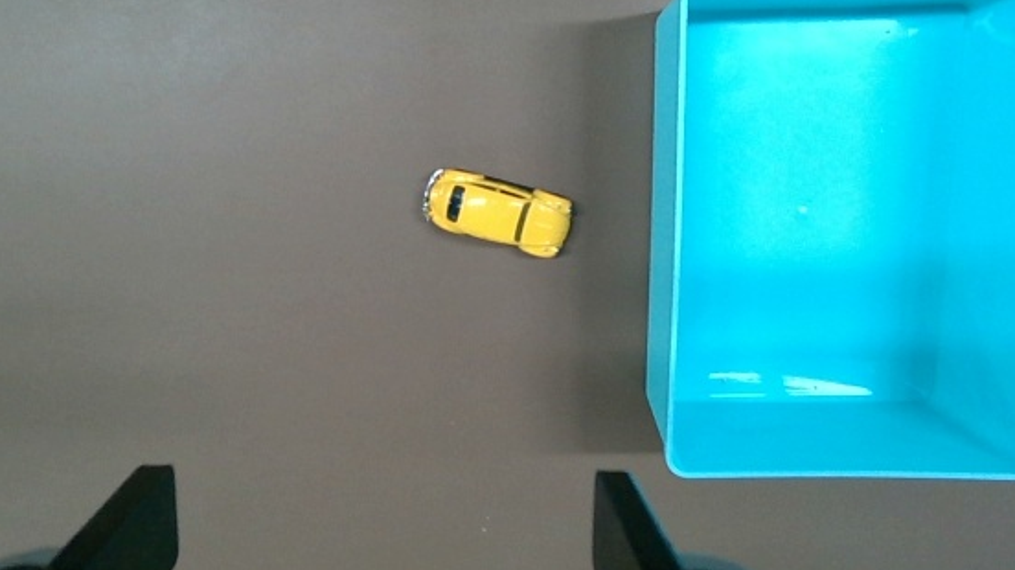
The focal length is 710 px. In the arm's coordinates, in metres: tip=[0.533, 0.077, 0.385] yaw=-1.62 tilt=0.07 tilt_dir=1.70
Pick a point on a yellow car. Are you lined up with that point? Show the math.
Yellow car: at (464, 203)
Spot straight below the gripper: (455, 238)
Gap right in the image: about 0.009 m
Gap up in the image: about 0.030 m
Image right, in the arm's axes = (cos(yaw), sin(yaw)) = (cos(-1.62), sin(-1.62)) = (-0.049, -0.999)
Image up, in the arm's axes = (-sin(yaw), cos(yaw)) = (0.999, -0.049)
Move = gap right * image right + gap up * image up = 0.009 * (-0.049, -0.999) + 0.030 * (0.999, -0.049) = (0.030, -0.010) m
Target = tip + move = (0.533, 0.077) + (0.030, -0.010) = (0.563, 0.067) m
Distance to move = sqrt(0.030^2 + (-0.010)^2) = 0.032 m
Lined up (within 0.02 m)? 0.032 >= 0.02, so no
